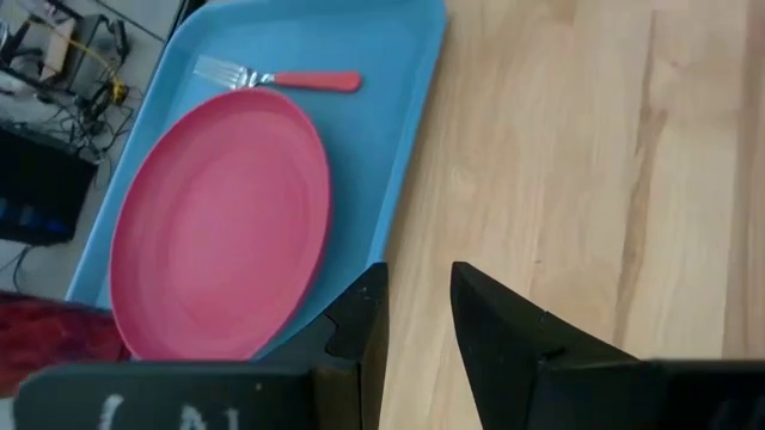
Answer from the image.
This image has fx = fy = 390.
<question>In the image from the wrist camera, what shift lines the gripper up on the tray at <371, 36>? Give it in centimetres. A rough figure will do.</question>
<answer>Left: 2 centimeters, up: 9 centimeters.</answer>
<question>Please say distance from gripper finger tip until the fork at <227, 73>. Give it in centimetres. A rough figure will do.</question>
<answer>41 centimeters.</answer>
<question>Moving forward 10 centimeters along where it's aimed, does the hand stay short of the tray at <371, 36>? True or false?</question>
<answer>True.</answer>
